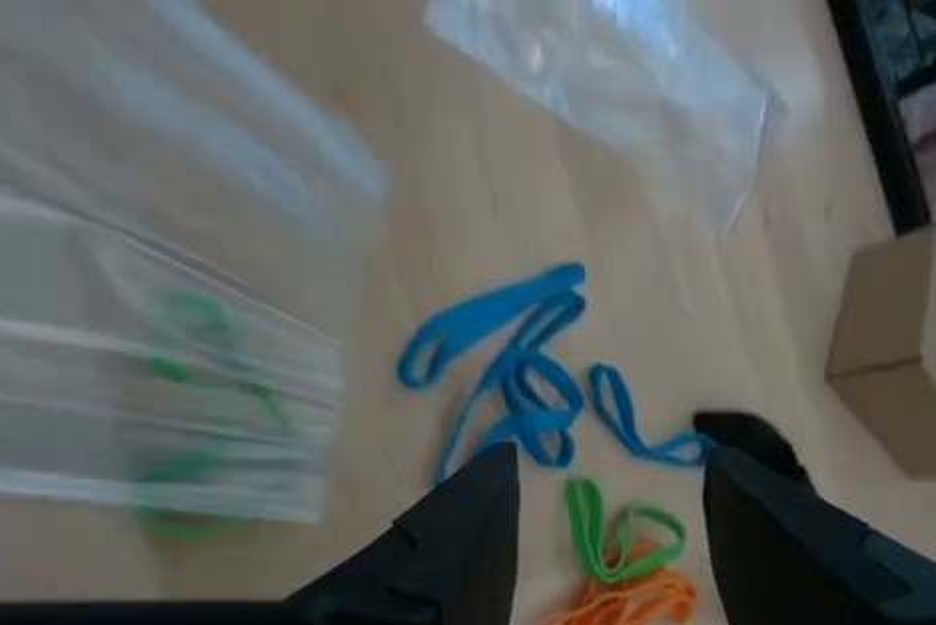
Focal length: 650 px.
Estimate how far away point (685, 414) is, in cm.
28.3
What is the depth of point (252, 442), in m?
0.17
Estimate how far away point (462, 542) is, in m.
0.07
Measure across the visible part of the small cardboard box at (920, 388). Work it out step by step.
True size ~ 14.6 cm
Endpoints: (920, 230), (920, 478)
Size in pixels = 478 - 230 = 248 px
